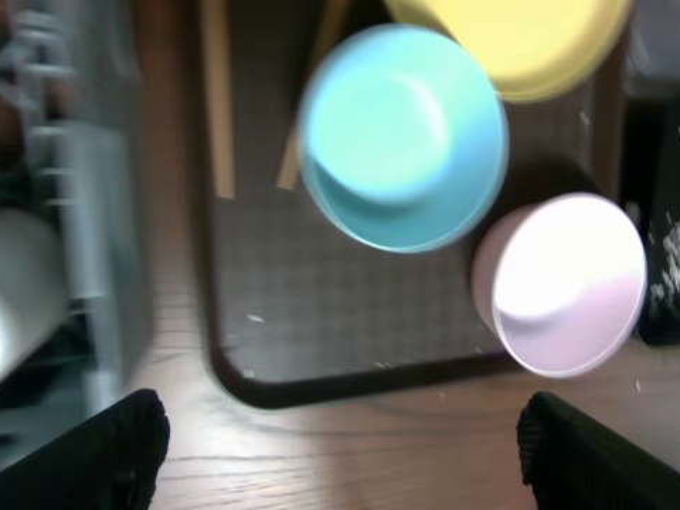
Report the point-to-point distance between point (381, 207) and the blue bowl seen at (405, 135). Reply in plain English.
I get 5 centimetres.
Need depth of point (340, 206) from the camera. Reply in plain English.
Maybe 28 centimetres.
Depth reading at the blue bowl seen at (405, 135)? Reply in plain English.
That's 29 centimetres.
what depth is point (635, 289) at
Reply in plain English.
Point (635, 289) sits about 31 centimetres away.
If you stretched a string from point (194, 326) straight to point (573, 354), how long would it be? Reply in plain English.
Estimated: 26 centimetres.
